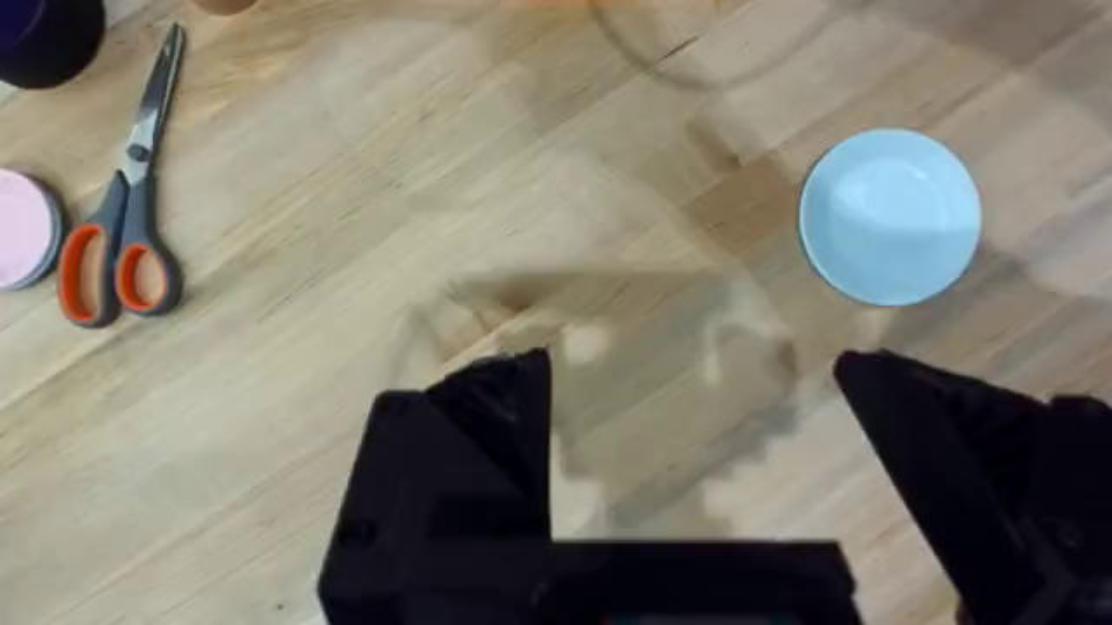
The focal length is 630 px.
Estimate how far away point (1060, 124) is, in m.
0.414
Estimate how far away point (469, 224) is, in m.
0.423
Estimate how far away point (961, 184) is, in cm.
40.7
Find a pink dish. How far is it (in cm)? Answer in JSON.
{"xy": [26, 226], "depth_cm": 41.8}
